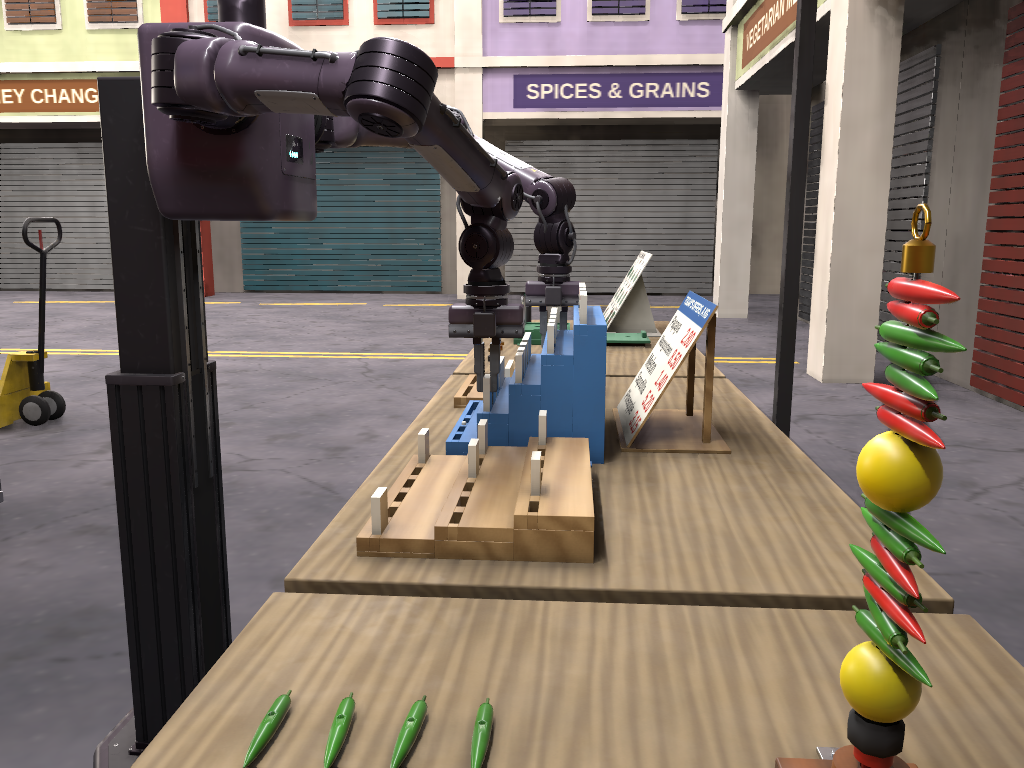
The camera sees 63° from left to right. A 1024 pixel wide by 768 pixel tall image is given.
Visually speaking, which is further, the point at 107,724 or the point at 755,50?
the point at 755,50

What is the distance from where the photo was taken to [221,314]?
36.544 feet

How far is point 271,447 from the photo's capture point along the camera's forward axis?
4447 mm

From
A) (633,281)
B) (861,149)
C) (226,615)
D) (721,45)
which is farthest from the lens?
(721,45)

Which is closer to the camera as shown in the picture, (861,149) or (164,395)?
(164,395)

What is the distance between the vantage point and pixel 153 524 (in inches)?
53.80

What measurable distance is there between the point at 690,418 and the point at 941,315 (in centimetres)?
583.3

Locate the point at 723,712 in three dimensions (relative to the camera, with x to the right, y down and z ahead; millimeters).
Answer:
(156, 242, 618)

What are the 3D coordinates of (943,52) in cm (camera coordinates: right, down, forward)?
(335.9, -258.0, 653.9)

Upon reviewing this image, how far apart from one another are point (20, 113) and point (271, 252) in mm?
4428

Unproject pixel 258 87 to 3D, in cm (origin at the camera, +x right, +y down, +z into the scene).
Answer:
(-30.2, -35.3, 100.0)

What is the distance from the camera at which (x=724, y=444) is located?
1.356 metres

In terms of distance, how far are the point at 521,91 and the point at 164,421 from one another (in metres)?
12.505

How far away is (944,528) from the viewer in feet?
10.716

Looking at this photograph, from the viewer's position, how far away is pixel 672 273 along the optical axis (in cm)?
1416.7

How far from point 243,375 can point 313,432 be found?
2.093m

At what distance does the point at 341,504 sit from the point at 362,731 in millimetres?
3017

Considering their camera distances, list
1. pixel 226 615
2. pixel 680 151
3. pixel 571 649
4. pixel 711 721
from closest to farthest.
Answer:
1. pixel 711 721
2. pixel 571 649
3. pixel 226 615
4. pixel 680 151

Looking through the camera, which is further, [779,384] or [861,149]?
[861,149]

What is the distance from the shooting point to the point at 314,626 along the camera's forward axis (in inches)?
29.52

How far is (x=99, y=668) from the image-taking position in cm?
222.3

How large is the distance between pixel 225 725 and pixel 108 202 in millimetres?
959

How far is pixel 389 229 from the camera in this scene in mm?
14366
